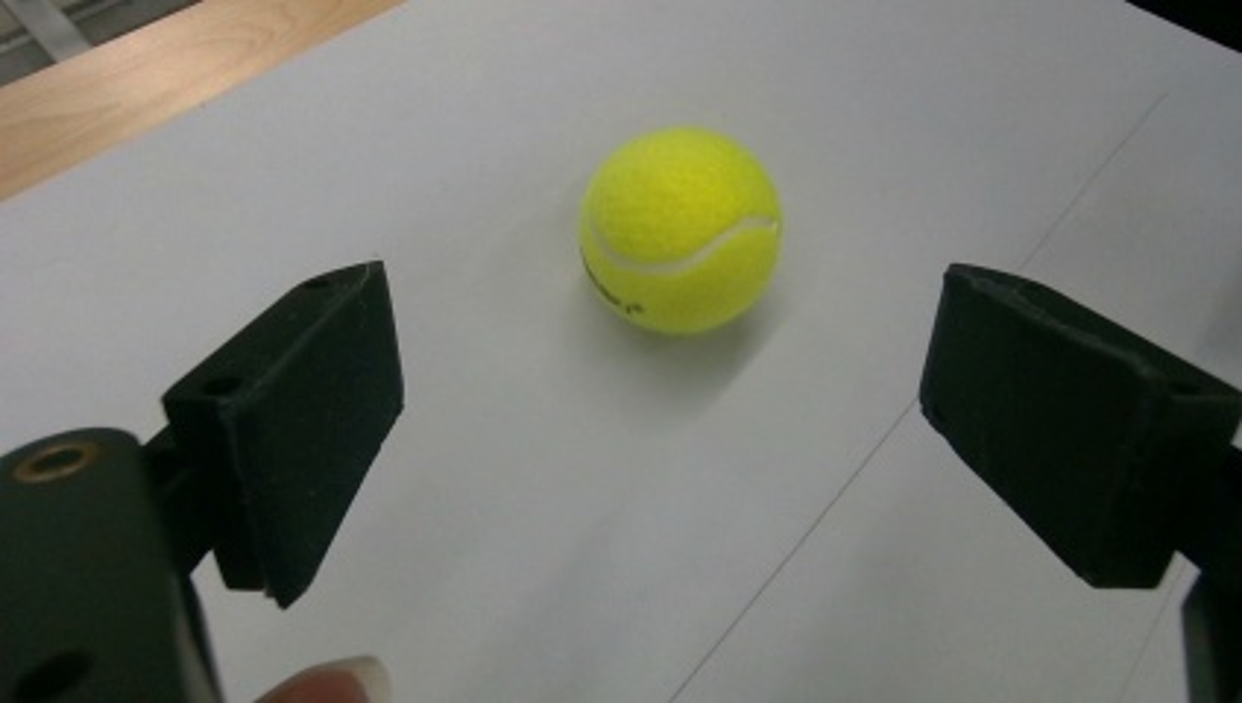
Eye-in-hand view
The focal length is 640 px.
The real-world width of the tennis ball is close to 6.1 centimeters.
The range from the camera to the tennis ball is 18.0 centimeters.
